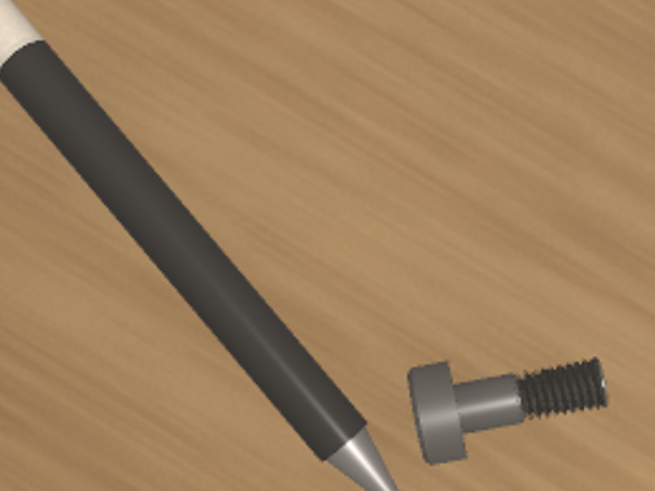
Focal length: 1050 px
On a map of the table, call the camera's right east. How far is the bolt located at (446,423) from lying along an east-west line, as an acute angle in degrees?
11
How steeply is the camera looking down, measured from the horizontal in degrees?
84
